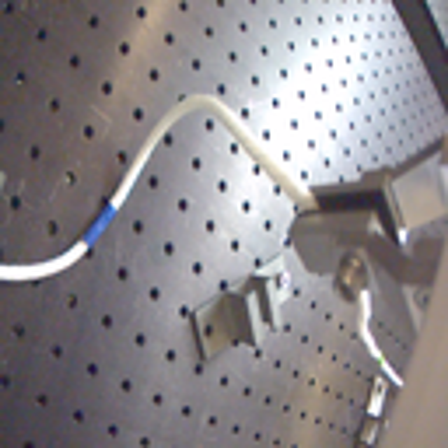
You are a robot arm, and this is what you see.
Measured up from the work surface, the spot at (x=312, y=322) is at 0.0 cm.
